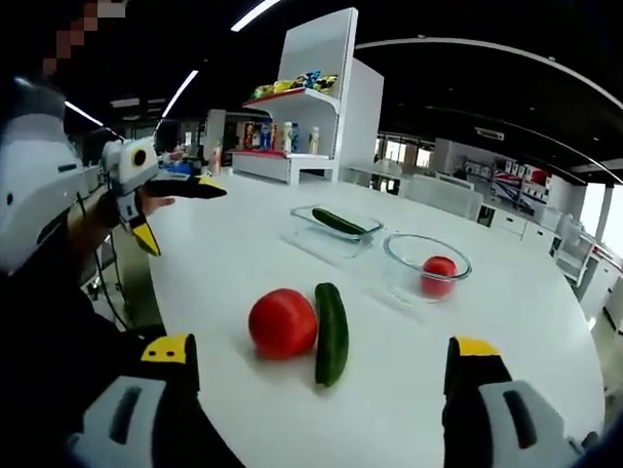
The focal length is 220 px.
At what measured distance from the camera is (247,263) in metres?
0.40

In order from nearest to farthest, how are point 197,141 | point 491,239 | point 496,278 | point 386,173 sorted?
point 496,278 → point 491,239 → point 386,173 → point 197,141

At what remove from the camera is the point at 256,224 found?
0.58 m

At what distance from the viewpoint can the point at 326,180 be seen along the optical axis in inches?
56.01

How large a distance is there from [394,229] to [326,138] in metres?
0.89

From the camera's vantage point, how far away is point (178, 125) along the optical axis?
216.53 inches

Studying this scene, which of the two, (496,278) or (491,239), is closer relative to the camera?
(496,278)

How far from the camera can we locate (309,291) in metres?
0.33

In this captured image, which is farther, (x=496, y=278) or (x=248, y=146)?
(x=248, y=146)

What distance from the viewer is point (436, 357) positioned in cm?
20.8

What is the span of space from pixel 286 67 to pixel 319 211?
61.69 inches

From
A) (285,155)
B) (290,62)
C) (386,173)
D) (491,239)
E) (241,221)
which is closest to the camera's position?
(241,221)

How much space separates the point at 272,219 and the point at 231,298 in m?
0.36

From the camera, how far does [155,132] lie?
4969mm

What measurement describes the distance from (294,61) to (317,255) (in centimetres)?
167.3

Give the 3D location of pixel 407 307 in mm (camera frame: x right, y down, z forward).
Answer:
(151, 116, 304)

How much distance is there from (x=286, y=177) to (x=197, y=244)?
779mm

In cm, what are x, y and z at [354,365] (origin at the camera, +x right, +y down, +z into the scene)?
(4.7, 14.8, 20.7)

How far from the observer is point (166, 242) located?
43.2cm

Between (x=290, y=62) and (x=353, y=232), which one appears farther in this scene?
(x=290, y=62)

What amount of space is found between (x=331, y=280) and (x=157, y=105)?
7.89 m

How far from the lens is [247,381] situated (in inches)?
7.00

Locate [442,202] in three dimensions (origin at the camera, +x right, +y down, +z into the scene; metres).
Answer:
(0.725, -0.176, 1.035)
